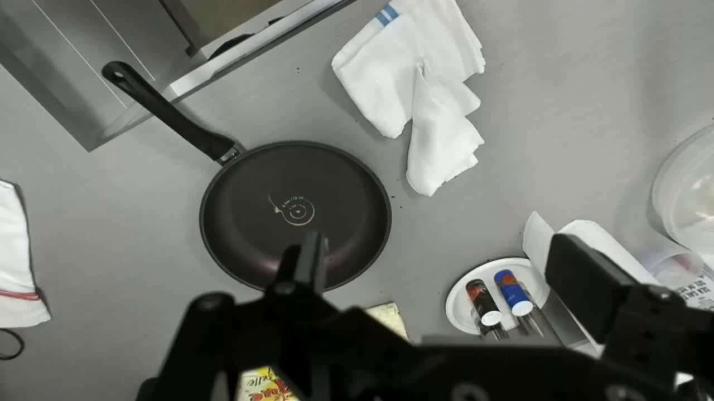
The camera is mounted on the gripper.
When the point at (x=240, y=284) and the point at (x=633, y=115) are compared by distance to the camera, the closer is the point at (x=633, y=115).
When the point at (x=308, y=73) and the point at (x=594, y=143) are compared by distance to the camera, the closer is the point at (x=308, y=73).
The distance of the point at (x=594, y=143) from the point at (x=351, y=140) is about 17 inches.
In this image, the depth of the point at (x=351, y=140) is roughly 26 inches.
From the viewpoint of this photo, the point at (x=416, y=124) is 25 inches away.
